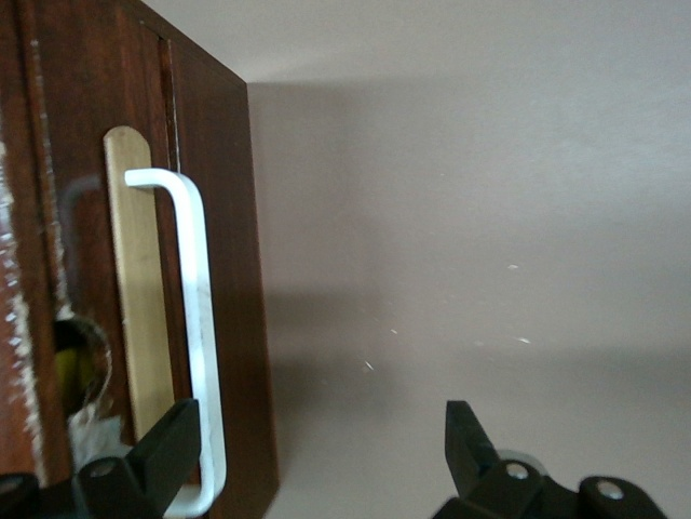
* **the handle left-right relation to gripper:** left
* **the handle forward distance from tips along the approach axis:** 2.9cm
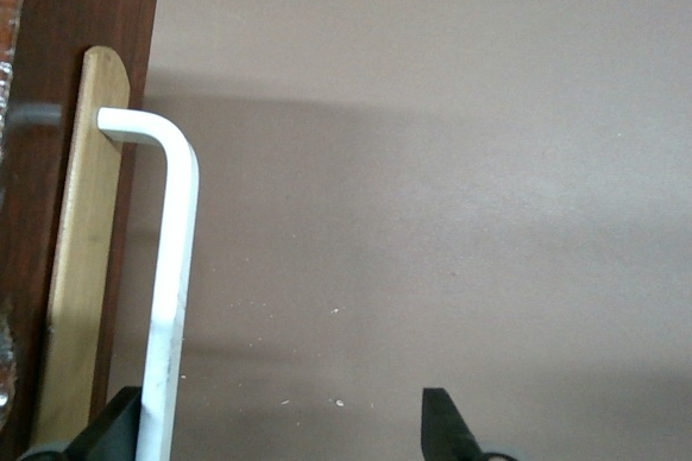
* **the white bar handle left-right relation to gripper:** left
